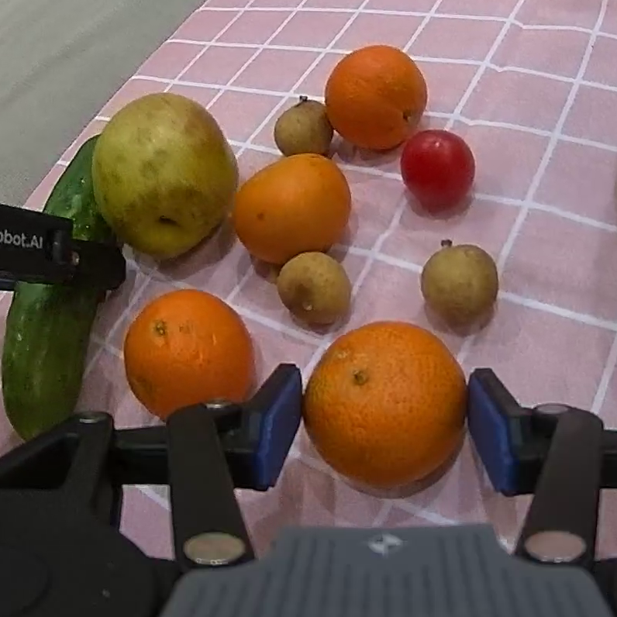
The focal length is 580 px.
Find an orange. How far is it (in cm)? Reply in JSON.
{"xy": [384, 404], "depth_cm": 12.6}
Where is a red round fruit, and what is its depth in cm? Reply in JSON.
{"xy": [439, 170], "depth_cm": 20.6}
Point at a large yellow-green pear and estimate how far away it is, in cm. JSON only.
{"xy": [163, 175], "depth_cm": 19.8}
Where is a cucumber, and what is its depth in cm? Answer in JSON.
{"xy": [43, 342], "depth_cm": 17.8}
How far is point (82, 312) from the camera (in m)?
0.198
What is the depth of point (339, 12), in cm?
33.1
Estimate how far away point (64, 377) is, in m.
0.182
